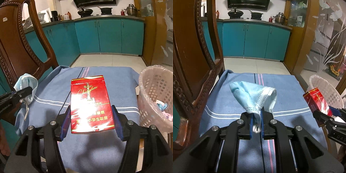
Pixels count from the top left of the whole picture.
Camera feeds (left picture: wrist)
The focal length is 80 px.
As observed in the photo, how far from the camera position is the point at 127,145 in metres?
0.044

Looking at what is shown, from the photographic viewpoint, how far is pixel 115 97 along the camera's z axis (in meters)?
0.251

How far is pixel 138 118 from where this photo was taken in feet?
0.596

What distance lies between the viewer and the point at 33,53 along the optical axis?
28.9cm

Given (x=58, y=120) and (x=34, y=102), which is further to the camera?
(x=34, y=102)

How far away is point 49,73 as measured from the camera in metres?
0.394

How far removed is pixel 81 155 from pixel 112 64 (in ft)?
4.164

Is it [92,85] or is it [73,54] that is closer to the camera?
[92,85]

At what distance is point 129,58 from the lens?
51.17 inches

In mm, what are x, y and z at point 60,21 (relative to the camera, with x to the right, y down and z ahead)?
(-379, -882, 825)

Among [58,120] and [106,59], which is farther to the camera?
[106,59]

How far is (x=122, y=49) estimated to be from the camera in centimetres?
132.4

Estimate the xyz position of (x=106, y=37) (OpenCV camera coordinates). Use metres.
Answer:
(0.341, -0.888, 1.270)

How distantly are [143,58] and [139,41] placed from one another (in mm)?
339

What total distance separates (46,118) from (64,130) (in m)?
0.212

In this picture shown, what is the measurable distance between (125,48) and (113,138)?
61.13 inches

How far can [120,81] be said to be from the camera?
29.6 centimetres
